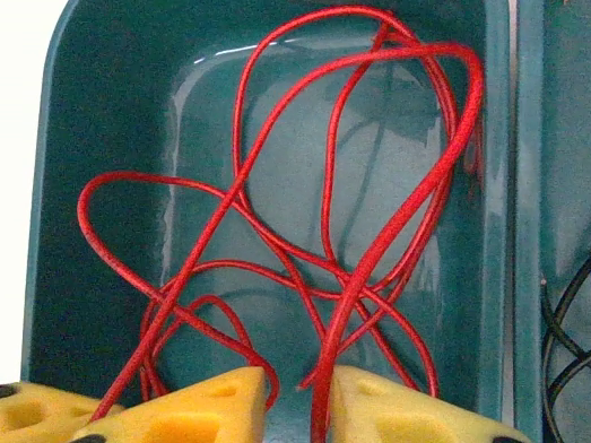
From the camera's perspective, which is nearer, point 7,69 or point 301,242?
point 301,242

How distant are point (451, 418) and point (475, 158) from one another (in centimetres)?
9.6

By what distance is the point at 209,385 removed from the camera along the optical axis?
80mm

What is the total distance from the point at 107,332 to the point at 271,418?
8.2cm

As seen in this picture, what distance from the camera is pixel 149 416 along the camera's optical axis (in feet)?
0.23

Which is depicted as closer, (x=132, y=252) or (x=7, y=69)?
(x=132, y=252)

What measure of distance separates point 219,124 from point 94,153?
5.8 centimetres

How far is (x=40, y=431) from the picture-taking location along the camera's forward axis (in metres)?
0.12

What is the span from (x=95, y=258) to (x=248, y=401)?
0.455 ft

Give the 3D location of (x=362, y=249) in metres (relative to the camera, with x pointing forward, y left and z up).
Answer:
(0.185, -0.028, -0.012)

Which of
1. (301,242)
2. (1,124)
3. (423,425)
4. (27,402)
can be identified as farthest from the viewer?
(1,124)

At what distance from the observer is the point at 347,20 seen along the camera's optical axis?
0.19 meters

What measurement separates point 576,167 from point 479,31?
0.07 meters

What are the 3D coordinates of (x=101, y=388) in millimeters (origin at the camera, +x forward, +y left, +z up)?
(189, 84, -72)

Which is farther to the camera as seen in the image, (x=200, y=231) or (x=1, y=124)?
(x=1, y=124)

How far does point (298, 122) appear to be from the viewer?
0.20m

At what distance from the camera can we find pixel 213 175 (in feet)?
0.70

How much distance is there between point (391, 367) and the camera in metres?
0.18

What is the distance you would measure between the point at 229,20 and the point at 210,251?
0.339ft

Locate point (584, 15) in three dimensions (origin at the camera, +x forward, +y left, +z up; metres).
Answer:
(0.162, -0.105, 0.075)

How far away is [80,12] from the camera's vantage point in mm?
170

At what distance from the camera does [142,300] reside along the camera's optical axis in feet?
0.70

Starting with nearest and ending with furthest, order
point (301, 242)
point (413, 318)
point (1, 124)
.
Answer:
point (413, 318) < point (301, 242) < point (1, 124)
